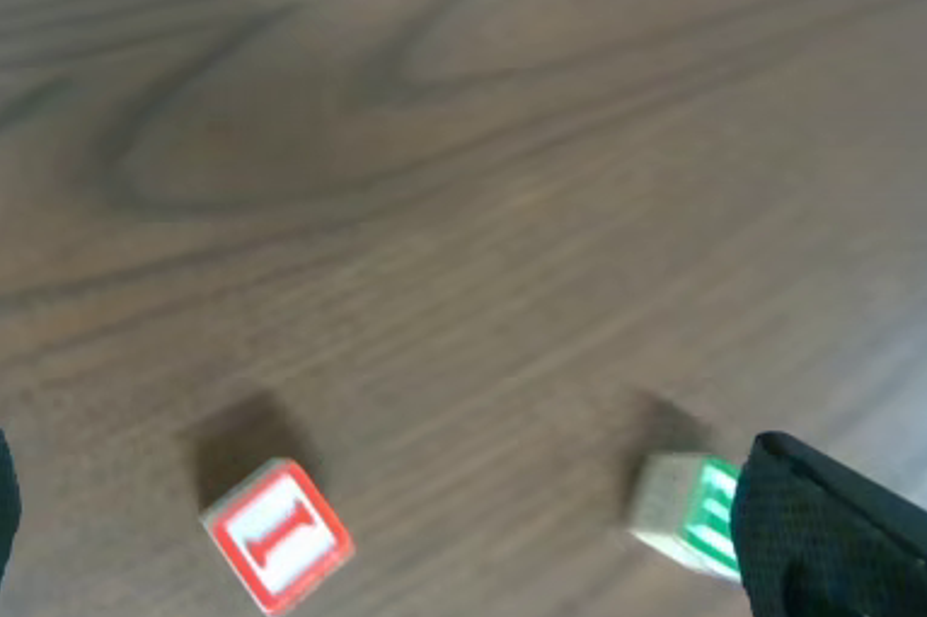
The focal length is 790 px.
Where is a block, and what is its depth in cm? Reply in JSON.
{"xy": [274, 528], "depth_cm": 21.6}
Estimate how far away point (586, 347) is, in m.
0.291
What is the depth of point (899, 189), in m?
0.353
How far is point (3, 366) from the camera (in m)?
0.240
